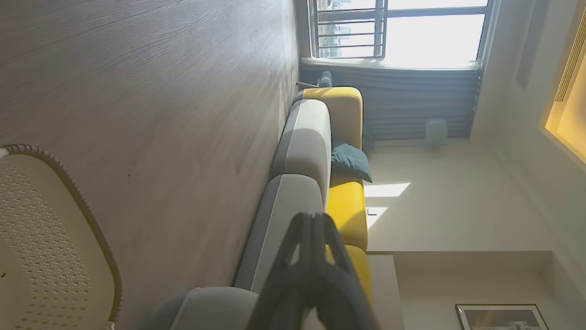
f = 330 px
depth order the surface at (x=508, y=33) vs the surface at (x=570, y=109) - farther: The surface at (x=508, y=33)
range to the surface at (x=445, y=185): 3.2 m
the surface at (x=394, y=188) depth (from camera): 3.2 m
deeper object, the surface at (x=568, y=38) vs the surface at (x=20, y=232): The surface at (x=568, y=38)
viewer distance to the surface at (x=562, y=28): 2.8 m
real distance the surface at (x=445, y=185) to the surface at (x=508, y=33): 1.7 m
